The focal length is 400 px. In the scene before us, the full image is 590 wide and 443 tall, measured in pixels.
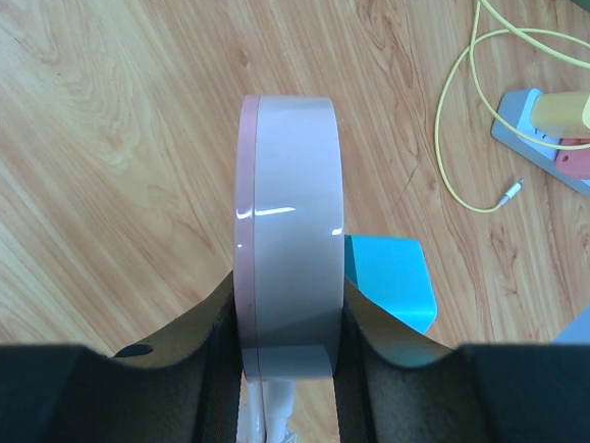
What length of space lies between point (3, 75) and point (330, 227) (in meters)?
0.189

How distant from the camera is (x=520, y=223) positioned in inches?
15.28

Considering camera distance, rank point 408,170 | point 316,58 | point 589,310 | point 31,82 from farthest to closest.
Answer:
point 589,310 > point 408,170 > point 316,58 > point 31,82

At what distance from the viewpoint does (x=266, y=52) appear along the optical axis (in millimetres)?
244

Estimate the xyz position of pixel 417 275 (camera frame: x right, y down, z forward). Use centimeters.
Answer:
(5.0, 2.2, 16.2)

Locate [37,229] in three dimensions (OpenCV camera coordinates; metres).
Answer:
(-0.137, 0.004, 0.206)

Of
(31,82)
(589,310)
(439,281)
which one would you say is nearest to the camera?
(31,82)

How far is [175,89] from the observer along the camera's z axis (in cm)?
22.5

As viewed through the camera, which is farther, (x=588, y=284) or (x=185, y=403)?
(x=588, y=284)

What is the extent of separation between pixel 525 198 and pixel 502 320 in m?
0.125

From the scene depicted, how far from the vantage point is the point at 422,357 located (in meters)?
0.066

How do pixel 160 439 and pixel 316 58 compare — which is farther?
pixel 316 58

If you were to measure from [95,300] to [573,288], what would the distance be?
0.493m

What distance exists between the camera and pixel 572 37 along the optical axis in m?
0.354

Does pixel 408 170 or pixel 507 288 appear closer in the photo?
pixel 408 170

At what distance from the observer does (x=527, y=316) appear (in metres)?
0.422

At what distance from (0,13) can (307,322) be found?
0.206 meters

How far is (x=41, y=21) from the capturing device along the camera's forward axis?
0.626ft

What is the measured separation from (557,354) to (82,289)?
237 mm

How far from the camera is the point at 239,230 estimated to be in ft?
0.321

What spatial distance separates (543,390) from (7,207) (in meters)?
0.237

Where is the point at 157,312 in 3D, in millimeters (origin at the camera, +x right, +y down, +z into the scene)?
(-85, 56, 243)

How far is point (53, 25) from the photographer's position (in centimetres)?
19.3
